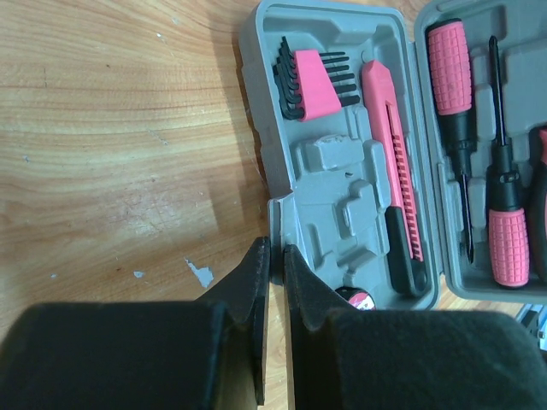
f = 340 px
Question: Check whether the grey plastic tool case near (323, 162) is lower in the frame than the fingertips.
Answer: no

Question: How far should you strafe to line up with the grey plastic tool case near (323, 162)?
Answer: right: 2 cm

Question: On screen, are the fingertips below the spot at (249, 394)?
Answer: no

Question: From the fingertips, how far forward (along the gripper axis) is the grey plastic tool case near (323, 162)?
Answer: 4 cm

